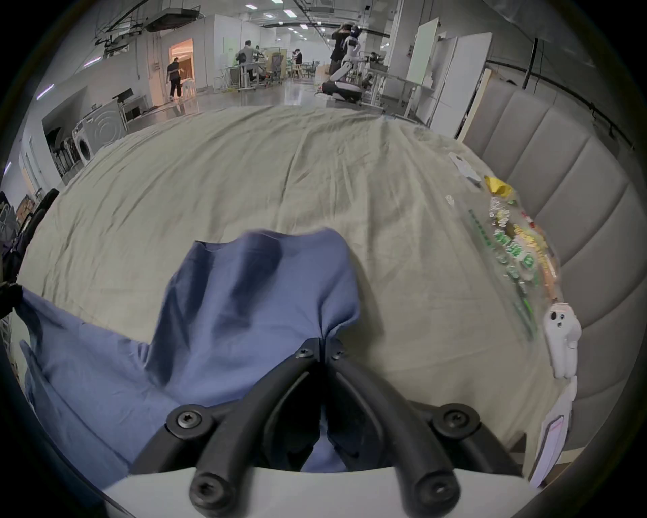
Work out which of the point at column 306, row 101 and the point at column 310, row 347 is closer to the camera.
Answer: the point at column 310, row 347
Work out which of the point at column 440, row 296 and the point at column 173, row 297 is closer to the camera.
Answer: the point at column 173, row 297
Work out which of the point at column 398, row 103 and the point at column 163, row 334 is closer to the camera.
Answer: the point at column 163, row 334
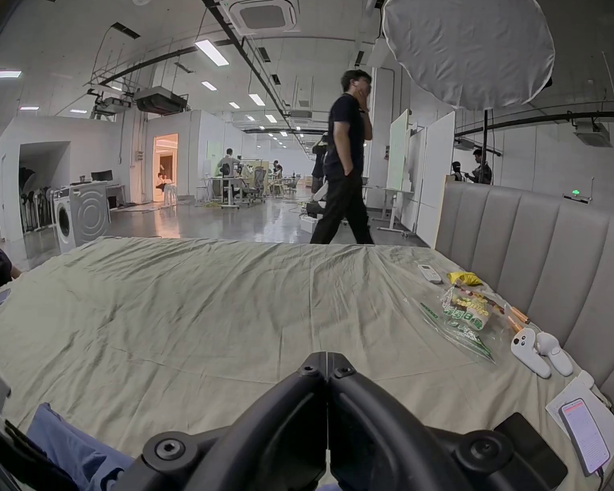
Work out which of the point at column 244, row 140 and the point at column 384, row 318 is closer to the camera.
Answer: the point at column 384, row 318
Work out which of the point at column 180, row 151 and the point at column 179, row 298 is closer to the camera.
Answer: the point at column 179, row 298
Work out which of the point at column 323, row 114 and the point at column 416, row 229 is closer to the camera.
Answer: the point at column 416, row 229
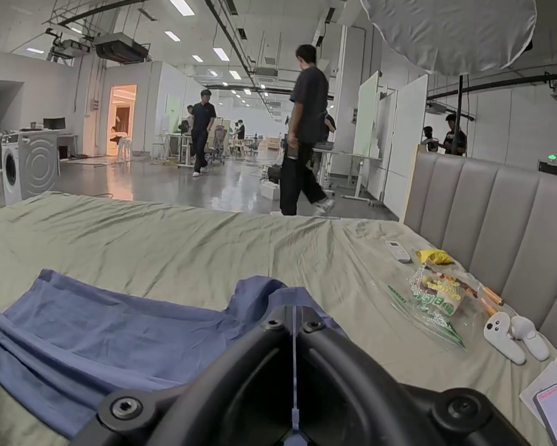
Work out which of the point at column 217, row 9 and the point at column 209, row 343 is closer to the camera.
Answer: the point at column 209, row 343
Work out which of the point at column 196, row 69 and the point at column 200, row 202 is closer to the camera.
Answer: the point at column 200, row 202
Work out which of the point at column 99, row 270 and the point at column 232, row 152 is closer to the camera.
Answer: the point at column 99, row 270
